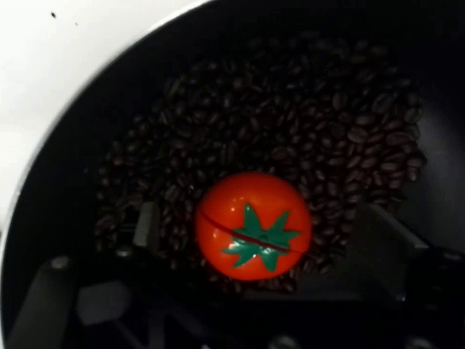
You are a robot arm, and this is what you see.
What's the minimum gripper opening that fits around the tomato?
about 2.4 inches
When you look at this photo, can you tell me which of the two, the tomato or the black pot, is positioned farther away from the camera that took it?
the tomato
